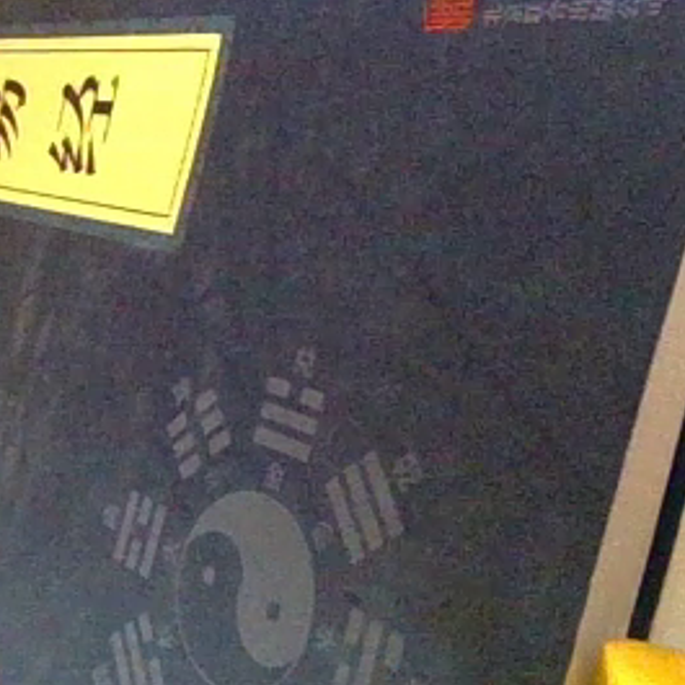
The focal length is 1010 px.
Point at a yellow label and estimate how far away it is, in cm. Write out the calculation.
Pixel: (60, 125)
Edge pixels: (45, 211), (80, 36)
Apparent size = sqrt((80 - 45)**2 + (211 - 36)**2) = 178 px
Real size ~ 3.0 cm
Distance from the camera = focal length * real size / apparent size = 1010 * 3.0 / 178 = 17.0 cm
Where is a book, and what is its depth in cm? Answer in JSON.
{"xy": [295, 259], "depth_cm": 12.8}
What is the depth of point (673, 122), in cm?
9.7
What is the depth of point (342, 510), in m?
0.12
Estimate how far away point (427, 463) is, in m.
0.11
